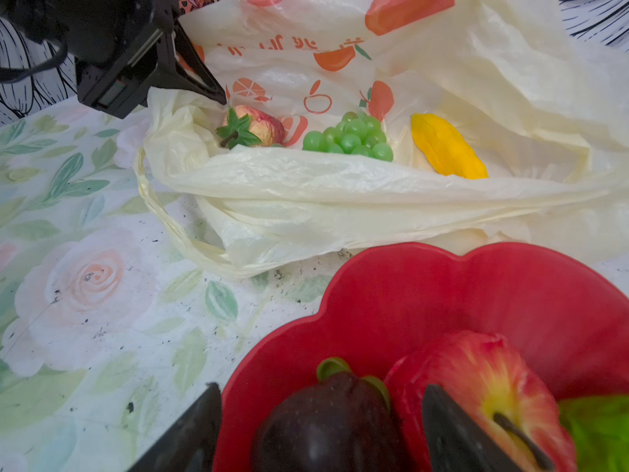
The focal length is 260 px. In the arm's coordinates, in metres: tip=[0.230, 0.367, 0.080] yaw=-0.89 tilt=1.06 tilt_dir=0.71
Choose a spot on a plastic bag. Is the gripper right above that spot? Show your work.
Plastic bag: pixel (583, 122)
Where the gripper would land: (326, 417)
Error right in the image ≈ 0.168 m
Error up in the image ≈ 0.146 m
Image right, in the arm's axes = (cos(yaw), sin(yaw)) = (cos(-0.89), sin(-0.89)) = (0.629, -0.777)
Image up, in the arm's axes = (-sin(yaw), cos(yaw)) = (0.777, 0.629)
Move = error right × image right + error up × image up = 0.168 × (0.629, -0.777) + 0.146 × (0.777, 0.629) = (0.219, -0.039) m
Target = tip + move = (0.230, 0.367) + (0.219, -0.039) = (0.449, 0.328) m
Distance to move = √(0.219² + (-0.039)²) = 0.222 m
Lined up (within 0.02 m)? 0.222 ≥ 0.02, so no
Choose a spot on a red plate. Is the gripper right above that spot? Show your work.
Red plate: pixel (410, 292)
Where the gripper would land: (326, 417)
Error right in the image ≈ 0.052 m
Error up in the image ≈ 0.058 m
Image right, in the arm's axes = (cos(yaw), sin(yaw)) = (cos(-0.89), sin(-0.89)) = (0.629, -0.777)
Image up, in the arm's axes = (-sin(yaw), cos(yaw)) = (0.777, 0.629)
Move = error right × image right + error up × image up = 0.052 × (0.629, -0.777) + 0.058 × (0.777, 0.629) = (0.078, -0.004) m
Target = tip + move = (0.230, 0.367) + (0.078, -0.004) = (0.308, 0.363) m
Distance to move = √(0.078² + (-0.004)²) = 0.078 m
Lined up (within 0.02 m)? 0.078 ≥ 0.02, so no
